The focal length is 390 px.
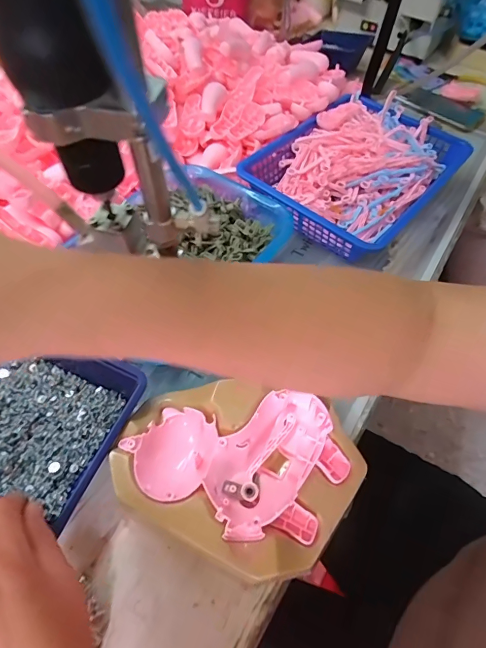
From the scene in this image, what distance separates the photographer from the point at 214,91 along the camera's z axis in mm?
526

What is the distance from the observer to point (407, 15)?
706 mm

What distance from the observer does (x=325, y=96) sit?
22.24 inches

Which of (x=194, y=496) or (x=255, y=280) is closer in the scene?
(x=255, y=280)

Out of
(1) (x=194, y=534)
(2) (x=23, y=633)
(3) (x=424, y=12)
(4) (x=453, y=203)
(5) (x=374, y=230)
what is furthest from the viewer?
(3) (x=424, y=12)

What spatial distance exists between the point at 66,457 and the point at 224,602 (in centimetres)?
16.9

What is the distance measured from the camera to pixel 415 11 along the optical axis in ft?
2.260

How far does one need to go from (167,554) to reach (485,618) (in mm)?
225

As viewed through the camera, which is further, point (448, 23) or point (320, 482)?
point (448, 23)

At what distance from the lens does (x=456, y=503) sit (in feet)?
1.577

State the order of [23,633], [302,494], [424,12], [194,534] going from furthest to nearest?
1. [424,12]
2. [302,494]
3. [194,534]
4. [23,633]

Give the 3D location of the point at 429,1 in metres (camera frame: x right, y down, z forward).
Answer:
(0.318, -0.551, 0.660)

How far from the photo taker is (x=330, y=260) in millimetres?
506

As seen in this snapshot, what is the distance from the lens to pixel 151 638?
0.943 ft

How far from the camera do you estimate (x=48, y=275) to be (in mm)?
130

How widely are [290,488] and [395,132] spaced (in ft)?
1.622

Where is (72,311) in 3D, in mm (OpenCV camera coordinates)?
(-58, -4, 132)

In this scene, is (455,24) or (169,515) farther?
(455,24)

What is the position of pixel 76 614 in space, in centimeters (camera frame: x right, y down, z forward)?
(-8.7, 15.1, 20.9)

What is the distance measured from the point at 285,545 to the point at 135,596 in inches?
4.71

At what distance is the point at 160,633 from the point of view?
29.0 cm

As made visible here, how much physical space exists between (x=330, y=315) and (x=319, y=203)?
35.2 cm

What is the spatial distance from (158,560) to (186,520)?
0.182 ft
